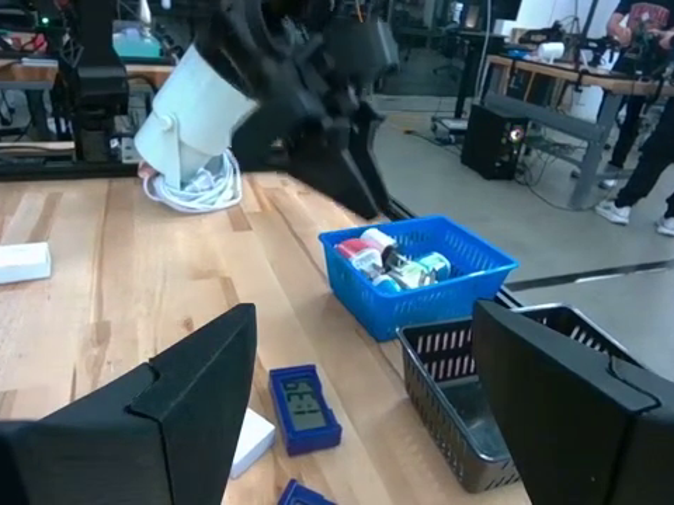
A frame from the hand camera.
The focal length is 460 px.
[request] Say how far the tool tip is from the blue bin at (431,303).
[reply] about 28.0 cm
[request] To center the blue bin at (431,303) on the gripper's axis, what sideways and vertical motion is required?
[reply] right: 7.2 cm, down: 11.7 cm
